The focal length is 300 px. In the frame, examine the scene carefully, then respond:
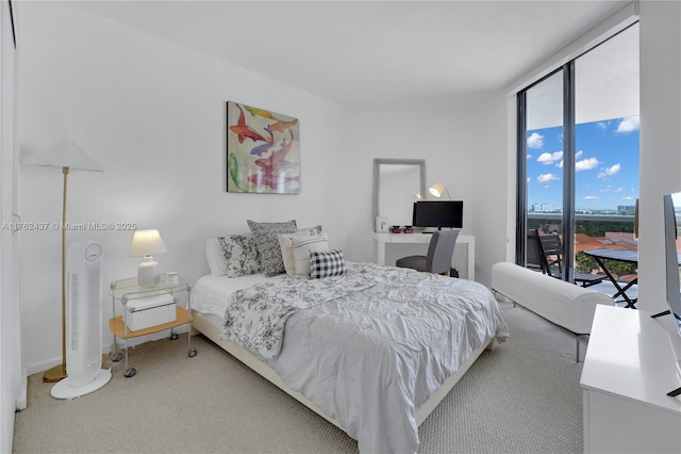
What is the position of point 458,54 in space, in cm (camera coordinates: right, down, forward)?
(117, -170, 302)

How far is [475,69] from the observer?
132 inches

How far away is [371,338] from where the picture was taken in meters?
1.45

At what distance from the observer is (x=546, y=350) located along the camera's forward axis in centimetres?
257

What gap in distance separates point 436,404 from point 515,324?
187 centimetres

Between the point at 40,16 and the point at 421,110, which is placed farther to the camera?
the point at 421,110

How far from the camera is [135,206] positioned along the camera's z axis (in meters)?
2.60

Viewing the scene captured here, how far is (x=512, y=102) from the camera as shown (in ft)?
12.7

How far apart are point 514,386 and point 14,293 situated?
9.98 ft

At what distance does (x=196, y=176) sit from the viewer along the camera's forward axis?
9.76 ft

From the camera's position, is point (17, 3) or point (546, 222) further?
point (546, 222)

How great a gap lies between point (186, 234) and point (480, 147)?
4029mm

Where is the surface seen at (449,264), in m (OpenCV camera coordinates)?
(1.34, 0.46, 3.74)

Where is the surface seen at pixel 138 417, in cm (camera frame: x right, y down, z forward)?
(-115, 108, 173)

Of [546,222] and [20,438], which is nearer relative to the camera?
[20,438]

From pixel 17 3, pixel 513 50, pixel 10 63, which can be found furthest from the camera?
pixel 513 50

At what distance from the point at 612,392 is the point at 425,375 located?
759mm

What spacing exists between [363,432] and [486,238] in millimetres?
3657

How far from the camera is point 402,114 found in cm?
465

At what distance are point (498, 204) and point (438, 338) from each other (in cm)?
299

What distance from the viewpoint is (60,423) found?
1.67m

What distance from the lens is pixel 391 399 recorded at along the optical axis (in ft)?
4.32

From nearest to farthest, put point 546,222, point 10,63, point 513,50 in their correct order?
point 10,63 → point 513,50 → point 546,222
